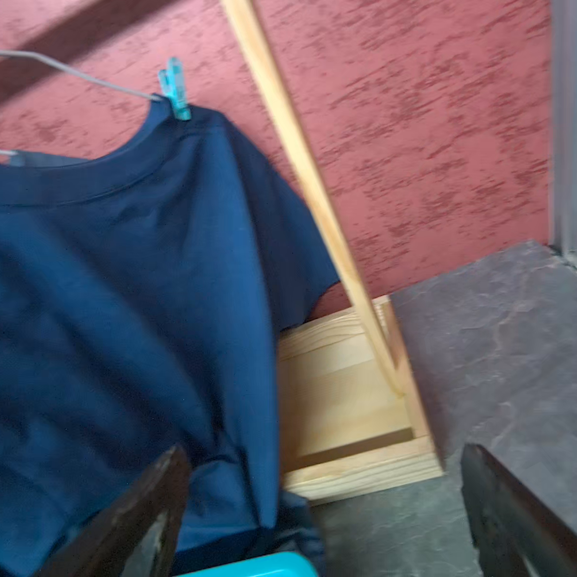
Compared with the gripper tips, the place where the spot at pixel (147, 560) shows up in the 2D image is lower.
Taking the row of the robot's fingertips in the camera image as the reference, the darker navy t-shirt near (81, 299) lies above it.
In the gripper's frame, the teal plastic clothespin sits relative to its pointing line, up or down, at 4.5 inches up.
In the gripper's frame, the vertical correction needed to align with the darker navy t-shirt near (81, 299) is 1.6 inches down.
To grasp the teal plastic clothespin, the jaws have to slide left.
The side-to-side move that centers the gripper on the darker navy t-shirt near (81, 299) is 7.7 inches left.
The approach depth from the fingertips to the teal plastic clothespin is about 12.5 inches.
